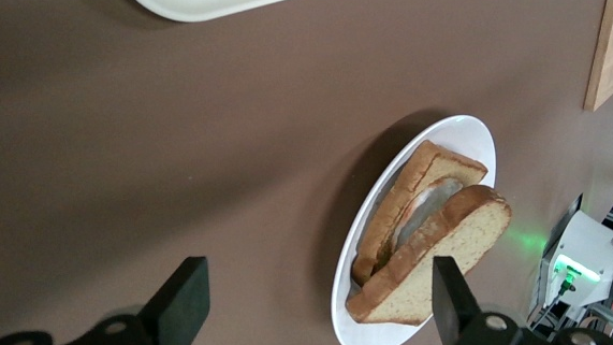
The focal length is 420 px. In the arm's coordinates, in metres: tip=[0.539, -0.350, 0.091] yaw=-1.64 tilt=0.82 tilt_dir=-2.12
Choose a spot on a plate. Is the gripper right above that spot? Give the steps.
Plate: pixel (370, 341)
Spot straight below the gripper: (210, 175)
Gap right in the picture ≈ 0.097 m
Gap up in the picture ≈ -0.199 m
Picture right, in the arm's axes = (cos(yaw), sin(yaw)) = (cos(-1.64), sin(-1.64)) = (-0.069, -0.998)
Picture up, in the arm's axes = (-sin(yaw), cos(yaw)) = (0.998, -0.069)
Move = gap right × picture right + gap up × picture up = 0.097 × (-0.069, -0.998) + (-0.199) × (0.998, -0.069) = (-0.205, -0.083) m
Target = tip + move = (0.539, -0.350) + (-0.205, -0.083) = (0.334, -0.433) m
Length of the move = √((-0.205)² + (-0.083)²) = 0.221 m
Lined up (within 0.02 m)? 0.221 ≥ 0.02, so no
